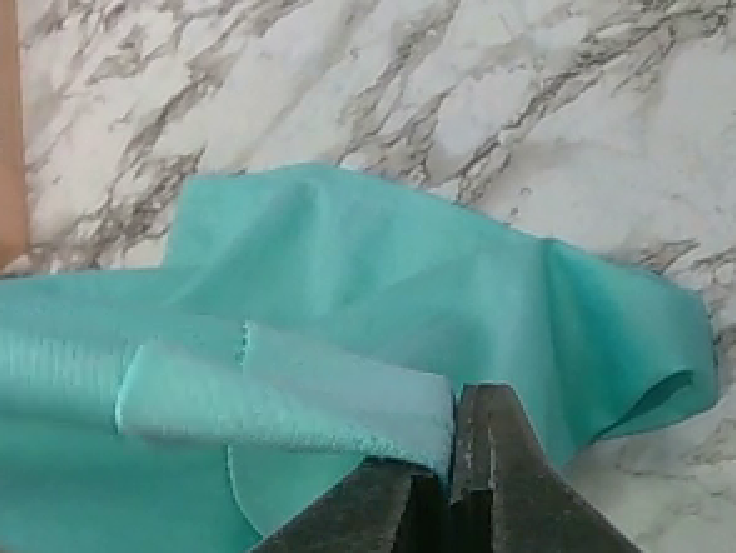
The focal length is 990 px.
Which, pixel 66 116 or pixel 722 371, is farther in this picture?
pixel 66 116

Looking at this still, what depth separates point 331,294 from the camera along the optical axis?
53.7cm

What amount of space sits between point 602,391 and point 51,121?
0.54 m

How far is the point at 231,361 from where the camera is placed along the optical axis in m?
0.12

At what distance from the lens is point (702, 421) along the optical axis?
0.42 meters

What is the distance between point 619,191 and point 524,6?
13.1cm

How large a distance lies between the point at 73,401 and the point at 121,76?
0.69 metres

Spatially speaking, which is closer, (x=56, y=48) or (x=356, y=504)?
(x=356, y=504)

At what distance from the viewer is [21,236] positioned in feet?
2.60

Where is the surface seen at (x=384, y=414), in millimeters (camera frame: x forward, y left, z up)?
(120, -2, -17)

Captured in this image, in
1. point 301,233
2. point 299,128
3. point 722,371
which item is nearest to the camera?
point 722,371

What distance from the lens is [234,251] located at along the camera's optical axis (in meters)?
0.57

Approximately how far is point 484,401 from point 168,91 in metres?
0.63

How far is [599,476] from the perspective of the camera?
45.1 cm

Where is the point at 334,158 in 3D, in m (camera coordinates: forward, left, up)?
(0.607, 0.019, 0.071)

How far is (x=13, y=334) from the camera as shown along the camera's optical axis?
0.396 feet

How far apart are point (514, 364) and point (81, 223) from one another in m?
0.43

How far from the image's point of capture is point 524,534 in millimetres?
87

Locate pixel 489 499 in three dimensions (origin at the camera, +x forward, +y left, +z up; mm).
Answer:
(96, -12, -22)

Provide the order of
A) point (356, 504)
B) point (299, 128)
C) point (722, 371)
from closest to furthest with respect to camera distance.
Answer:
point (356, 504)
point (722, 371)
point (299, 128)

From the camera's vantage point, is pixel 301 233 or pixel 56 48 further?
pixel 56 48

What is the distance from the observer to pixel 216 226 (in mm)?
622

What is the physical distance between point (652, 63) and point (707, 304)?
12.9 centimetres
